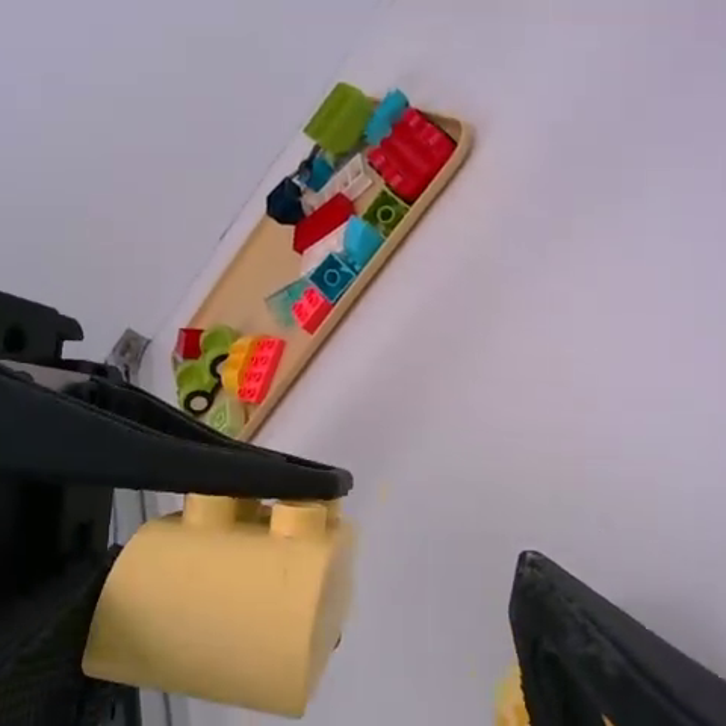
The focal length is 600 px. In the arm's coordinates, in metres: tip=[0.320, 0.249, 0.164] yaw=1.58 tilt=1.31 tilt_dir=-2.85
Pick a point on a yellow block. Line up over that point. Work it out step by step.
Yellow block: pixel (220, 607)
Spot straight below the gripper: (313, 587)
Offset right in the picture ~ -0.004 m
Offset up in the picture ~ -0.006 m
Picture right, in the arm's axes = (cos(yaw), sin(yaw)) = (cos(1.58), sin(1.58)) = (-0.009, 1.000)
Picture up, in the arm's axes = (-sin(yaw), cos(yaw)) = (-1.000, -0.009)
Move = offset right * picture right + offset up * picture up = -0.004 * (-0.009, 1.000) + (-0.006) * (-1.000, -0.009) = (0.006, -0.004) m
Goal = tip + move = (0.320, 0.249) + (0.006, -0.004) = (0.326, 0.245) m
Distance to move = sqrt(0.006**2 + (-0.004)**2) = 0.007 m
Lined up before moving (within 0.02 m)? 0.007 < 0.02, so yes
